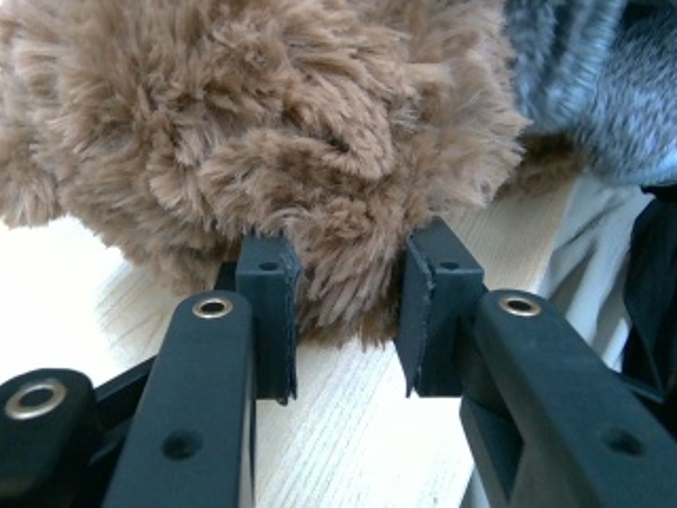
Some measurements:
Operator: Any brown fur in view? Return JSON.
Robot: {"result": true}
